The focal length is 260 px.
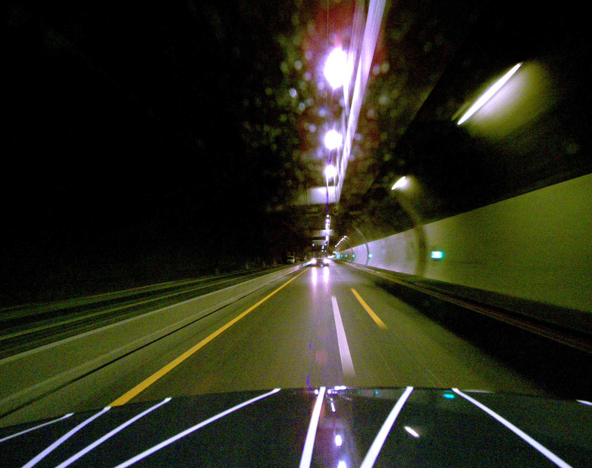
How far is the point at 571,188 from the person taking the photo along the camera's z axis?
17.5 feet

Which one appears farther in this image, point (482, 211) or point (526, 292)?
point (482, 211)

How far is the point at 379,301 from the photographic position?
28.0ft

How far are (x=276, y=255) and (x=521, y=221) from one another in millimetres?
51028

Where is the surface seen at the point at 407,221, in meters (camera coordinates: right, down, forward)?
(7.40, -0.80, 16.33)

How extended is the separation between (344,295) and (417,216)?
7.62m

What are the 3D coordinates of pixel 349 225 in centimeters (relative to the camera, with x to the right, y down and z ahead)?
(806, -122, 3730)

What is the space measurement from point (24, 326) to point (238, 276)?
16434 mm

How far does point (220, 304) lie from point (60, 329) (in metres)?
3.84

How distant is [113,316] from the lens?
860 cm

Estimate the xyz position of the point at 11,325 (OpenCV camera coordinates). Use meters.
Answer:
(-7.91, 2.61, 7.96)

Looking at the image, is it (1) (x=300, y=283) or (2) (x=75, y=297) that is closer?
(2) (x=75, y=297)

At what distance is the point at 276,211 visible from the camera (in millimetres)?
20476

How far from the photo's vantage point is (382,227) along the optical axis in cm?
2295

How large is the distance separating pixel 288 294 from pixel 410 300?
510 centimetres

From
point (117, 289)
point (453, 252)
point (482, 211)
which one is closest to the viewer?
point (482, 211)

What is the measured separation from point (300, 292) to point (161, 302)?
5654mm

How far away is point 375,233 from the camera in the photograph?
26.8 meters

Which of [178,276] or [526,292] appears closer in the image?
[526,292]

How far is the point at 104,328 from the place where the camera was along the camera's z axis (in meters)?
7.08

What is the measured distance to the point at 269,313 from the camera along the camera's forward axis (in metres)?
7.66

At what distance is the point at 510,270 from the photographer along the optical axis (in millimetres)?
7356

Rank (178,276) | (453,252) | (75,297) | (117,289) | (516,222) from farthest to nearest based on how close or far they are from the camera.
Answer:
(178,276), (117,289), (75,297), (453,252), (516,222)
